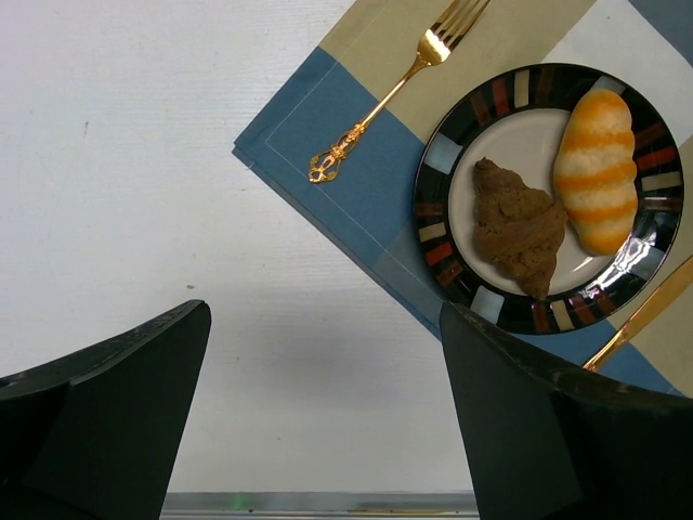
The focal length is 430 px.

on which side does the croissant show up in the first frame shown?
Right
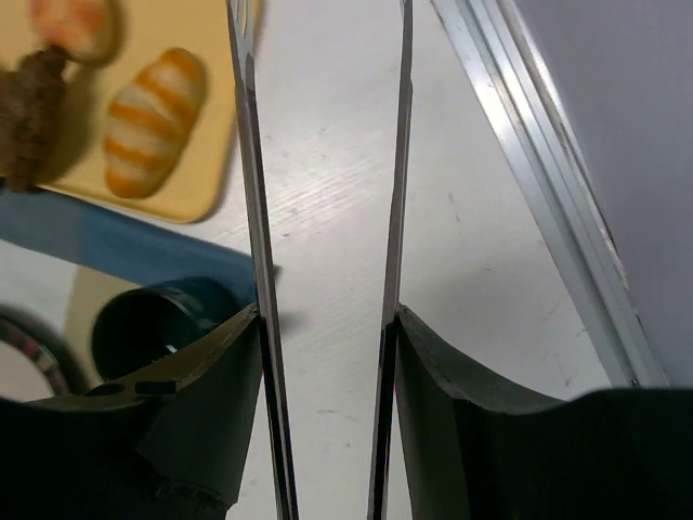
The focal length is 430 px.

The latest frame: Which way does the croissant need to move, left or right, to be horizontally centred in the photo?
Right
